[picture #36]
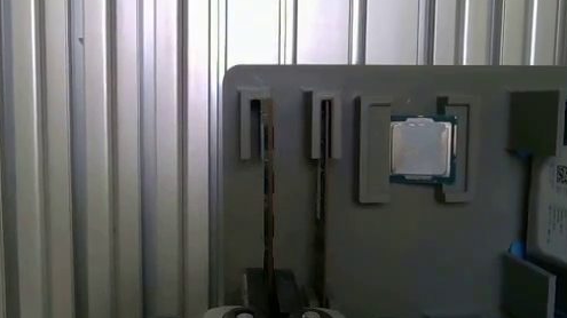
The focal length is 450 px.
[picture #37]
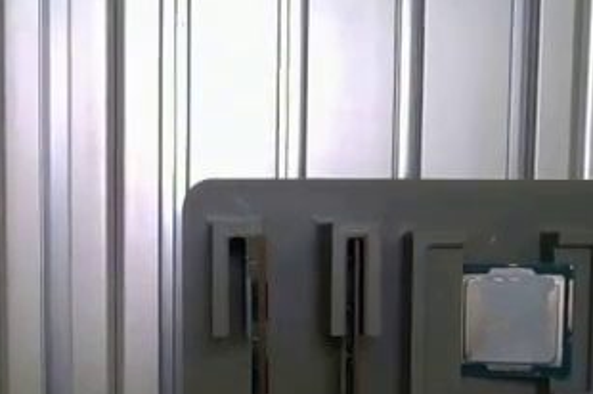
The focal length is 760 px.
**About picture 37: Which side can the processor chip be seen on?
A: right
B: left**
A

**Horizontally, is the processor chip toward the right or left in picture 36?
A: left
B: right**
B

